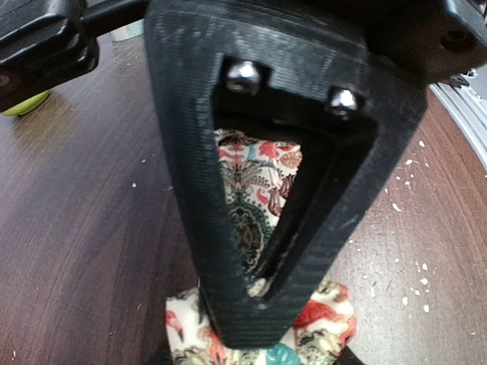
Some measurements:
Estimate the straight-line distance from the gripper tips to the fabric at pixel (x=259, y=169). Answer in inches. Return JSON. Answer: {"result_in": 3.3}
